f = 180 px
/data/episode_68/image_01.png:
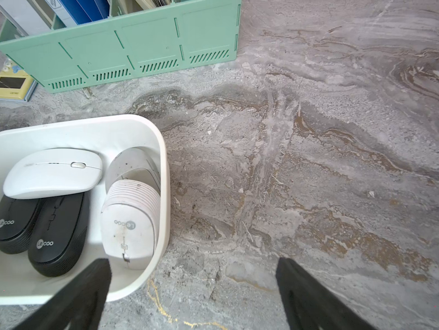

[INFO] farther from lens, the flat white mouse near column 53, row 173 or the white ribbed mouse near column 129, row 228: The flat white mouse.
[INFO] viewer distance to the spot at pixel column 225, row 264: 20.9 centimetres.
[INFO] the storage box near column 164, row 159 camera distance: 17.7 centimetres.
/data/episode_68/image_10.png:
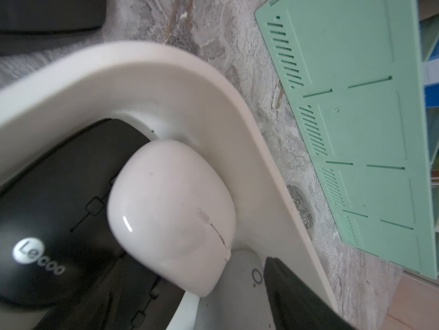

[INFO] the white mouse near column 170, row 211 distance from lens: 8.2 centimetres.
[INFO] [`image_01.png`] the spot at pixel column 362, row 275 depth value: 20.9 centimetres.
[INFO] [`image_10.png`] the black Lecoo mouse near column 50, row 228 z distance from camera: 6.7 centimetres.
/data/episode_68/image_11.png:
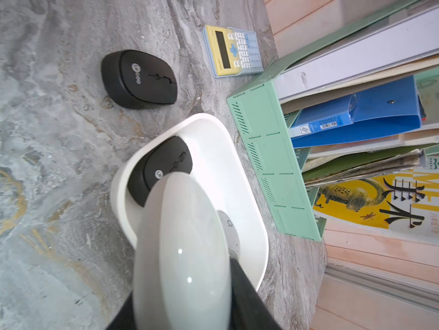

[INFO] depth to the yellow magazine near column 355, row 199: 41.9 centimetres.
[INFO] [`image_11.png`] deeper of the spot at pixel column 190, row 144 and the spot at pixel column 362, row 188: The spot at pixel column 362, row 188.
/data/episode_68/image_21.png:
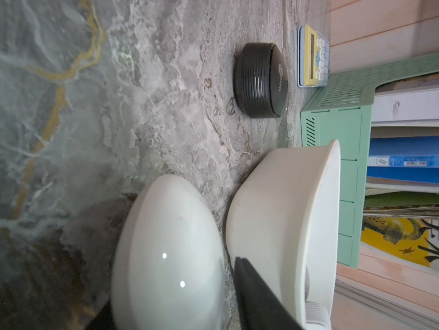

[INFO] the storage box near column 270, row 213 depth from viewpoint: 14.0 centimetres.
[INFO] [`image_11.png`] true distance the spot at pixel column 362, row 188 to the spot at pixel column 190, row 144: 37.7 centimetres.
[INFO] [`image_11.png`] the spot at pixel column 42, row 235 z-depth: 14.6 centimetres.
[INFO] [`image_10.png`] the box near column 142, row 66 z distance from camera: 5.6 centimetres.
